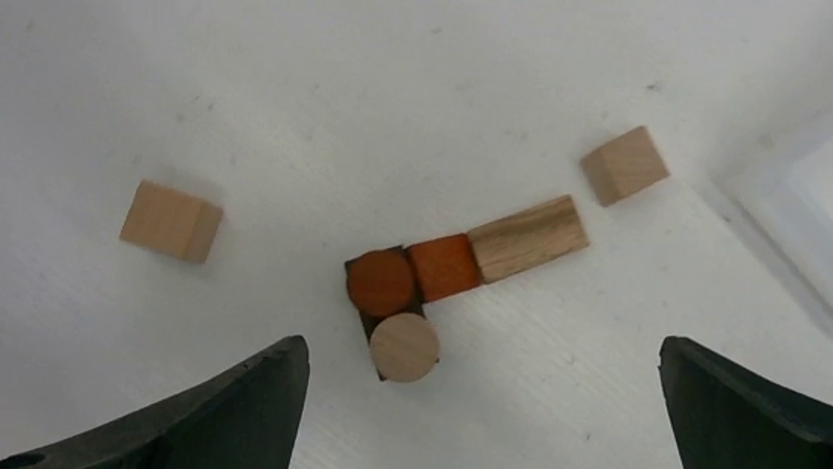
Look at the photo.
What's the distance between the gripper's fingertips and the tan cube near (x=173, y=223)? Report lengths in centimetres. 19.2
